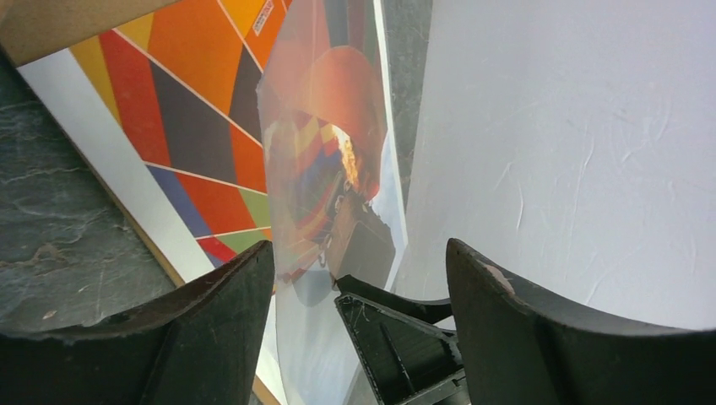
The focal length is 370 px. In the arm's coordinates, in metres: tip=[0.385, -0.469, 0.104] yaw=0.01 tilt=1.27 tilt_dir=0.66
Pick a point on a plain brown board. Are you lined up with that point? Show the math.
Plain brown board: pixel (46, 25)
Going straight down, the gripper lands at: (202, 226)
Gap right in the image: about -0.051 m
Gap up in the image: about 0.082 m
Image right, in the arm's axes = (cos(yaw), sin(yaw)) = (cos(0.01), sin(0.01)) = (1.000, 0.010)
Image up, in the arm's axes = (-sin(yaw), cos(yaw)) = (-0.010, 1.000)
Move = gap right * image right + gap up * image up = -0.051 * (1.000, 0.010) + 0.082 * (-0.010, 1.000) = (-0.052, 0.081) m
New position = tip + move = (0.385, -0.469) + (-0.052, 0.081) = (0.333, -0.388) m
Length of the move = sqrt((-0.052)^2 + 0.081^2) = 0.096 m
Lined up (within 0.02 m)? 0.096 >= 0.02, so no
